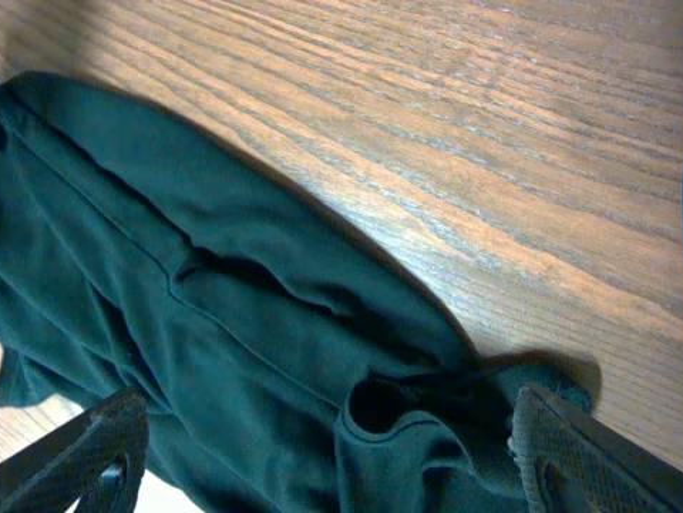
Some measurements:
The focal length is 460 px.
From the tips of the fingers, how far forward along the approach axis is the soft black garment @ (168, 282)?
approximately 19.1cm
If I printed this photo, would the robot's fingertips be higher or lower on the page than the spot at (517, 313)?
lower
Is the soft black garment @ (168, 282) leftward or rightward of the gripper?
left
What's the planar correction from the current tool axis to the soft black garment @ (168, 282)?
10.4cm left; 6.9cm down
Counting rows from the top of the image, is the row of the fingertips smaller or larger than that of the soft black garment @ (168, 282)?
larger
